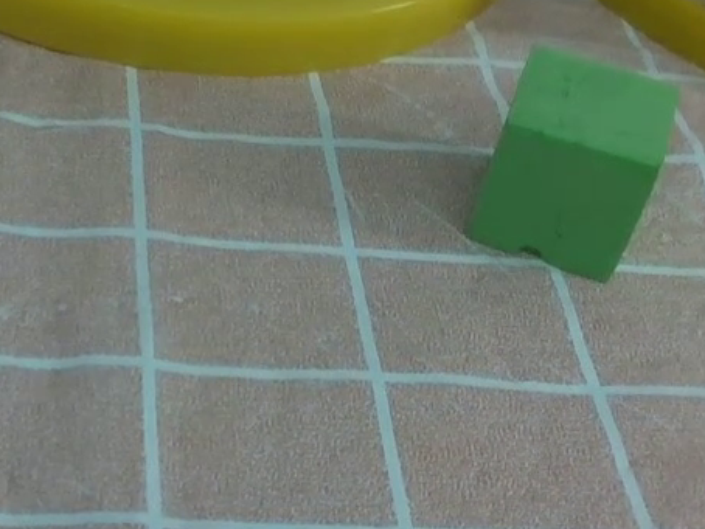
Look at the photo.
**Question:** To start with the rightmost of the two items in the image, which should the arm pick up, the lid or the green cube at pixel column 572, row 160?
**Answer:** The green cube.

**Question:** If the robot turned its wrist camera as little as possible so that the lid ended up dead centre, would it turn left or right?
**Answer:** Left.

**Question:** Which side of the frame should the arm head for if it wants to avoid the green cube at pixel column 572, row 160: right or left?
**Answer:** Left.

